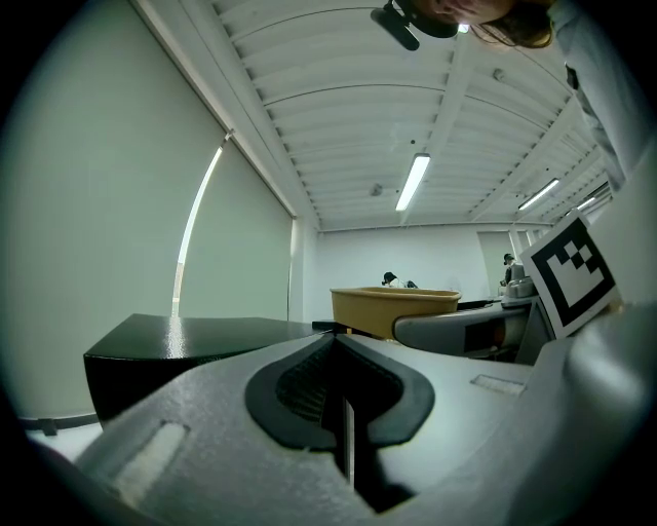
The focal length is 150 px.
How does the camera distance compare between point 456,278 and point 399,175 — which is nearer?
point 399,175

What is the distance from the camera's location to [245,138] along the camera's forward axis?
3.928 feet

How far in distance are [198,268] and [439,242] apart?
4235 millimetres

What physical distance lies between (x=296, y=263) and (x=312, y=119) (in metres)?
2.055

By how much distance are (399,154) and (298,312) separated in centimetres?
280.2

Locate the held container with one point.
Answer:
(395, 308)

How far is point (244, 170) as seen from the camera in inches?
55.42

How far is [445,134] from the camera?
119.9 cm

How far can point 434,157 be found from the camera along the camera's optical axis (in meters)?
1.582

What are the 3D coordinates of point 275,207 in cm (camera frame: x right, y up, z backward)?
(-79.8, 78.8, -211.9)

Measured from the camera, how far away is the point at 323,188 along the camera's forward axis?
2534 mm

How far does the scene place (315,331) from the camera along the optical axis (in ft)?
0.914

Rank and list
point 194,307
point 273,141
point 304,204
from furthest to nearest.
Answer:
point 304,204 → point 273,141 → point 194,307

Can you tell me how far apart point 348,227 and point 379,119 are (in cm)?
231.3

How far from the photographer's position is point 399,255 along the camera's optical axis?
10.756 feet

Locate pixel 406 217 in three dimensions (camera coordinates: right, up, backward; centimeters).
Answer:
(162.3, 94.4, -308.0)

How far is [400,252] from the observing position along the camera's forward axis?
329.2cm

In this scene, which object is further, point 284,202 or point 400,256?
point 400,256
